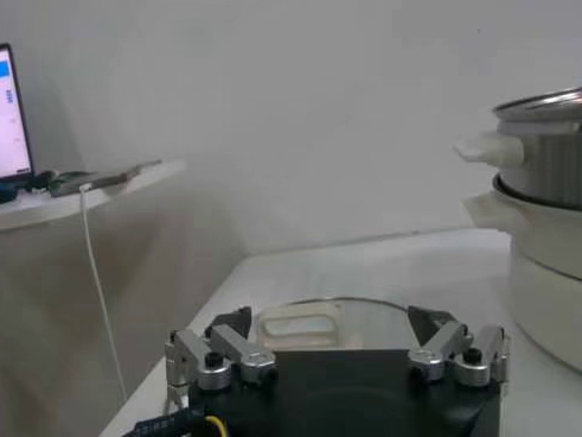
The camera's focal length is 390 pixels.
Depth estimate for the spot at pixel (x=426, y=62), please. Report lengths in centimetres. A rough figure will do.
63 centimetres
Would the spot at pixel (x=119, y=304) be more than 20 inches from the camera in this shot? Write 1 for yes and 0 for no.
1
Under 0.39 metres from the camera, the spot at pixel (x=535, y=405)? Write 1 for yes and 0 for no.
1
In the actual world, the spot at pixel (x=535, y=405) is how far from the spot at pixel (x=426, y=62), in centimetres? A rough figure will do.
53 centimetres
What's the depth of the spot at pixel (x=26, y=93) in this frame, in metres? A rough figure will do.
0.78 metres
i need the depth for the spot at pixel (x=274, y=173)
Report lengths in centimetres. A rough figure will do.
73 centimetres
